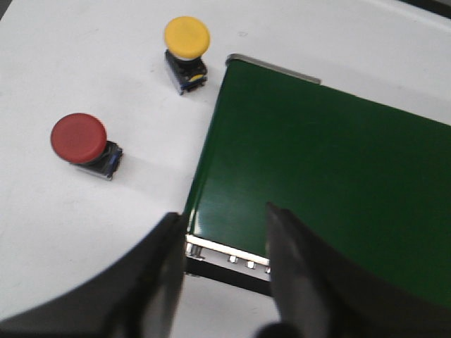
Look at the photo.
Which way would a fan aimed from the yellow button @ column 187, row 35 at the red button @ column 79, row 134 push the air, left or right as seen by the camera? -> left
Sliding the red button @ column 79, row 134 toward the yellow button @ column 187, row 35? Push it right or left, as the camera sees it? -> right
If the image is revealed gradually from the bottom up, which of the red button @ column 79, row 134 or the yellow button @ column 187, row 35 appears first? -> the red button
